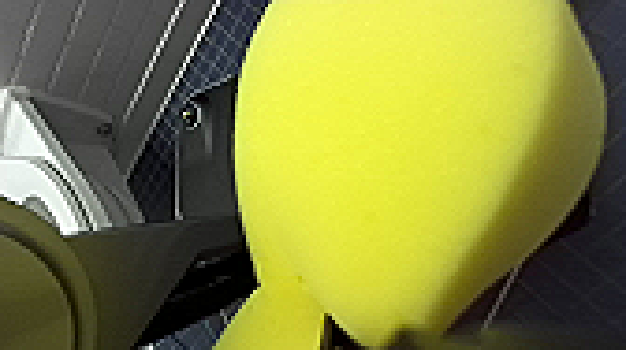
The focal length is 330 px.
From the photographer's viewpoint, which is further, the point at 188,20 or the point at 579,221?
the point at 188,20

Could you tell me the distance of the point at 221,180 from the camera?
61.4cm

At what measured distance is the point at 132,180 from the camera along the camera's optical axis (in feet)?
3.796

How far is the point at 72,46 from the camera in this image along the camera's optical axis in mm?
837

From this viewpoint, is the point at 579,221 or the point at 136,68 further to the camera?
the point at 136,68

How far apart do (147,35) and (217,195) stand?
0.638 m

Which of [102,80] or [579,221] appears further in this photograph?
[102,80]

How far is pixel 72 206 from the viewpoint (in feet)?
2.254

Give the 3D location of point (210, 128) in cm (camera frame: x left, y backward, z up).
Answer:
(18.6, -64.7, 9.9)

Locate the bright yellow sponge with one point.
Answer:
(411, 158)

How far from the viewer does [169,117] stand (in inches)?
41.39

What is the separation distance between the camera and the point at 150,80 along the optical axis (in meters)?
1.012

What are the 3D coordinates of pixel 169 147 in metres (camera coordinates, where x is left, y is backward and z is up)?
(0.436, -1.053, 0.100)

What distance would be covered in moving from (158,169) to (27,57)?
439 mm

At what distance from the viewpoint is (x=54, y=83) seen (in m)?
0.859

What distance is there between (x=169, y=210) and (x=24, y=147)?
1.338 feet

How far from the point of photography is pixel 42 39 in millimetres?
787

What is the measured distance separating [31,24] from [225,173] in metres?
0.620
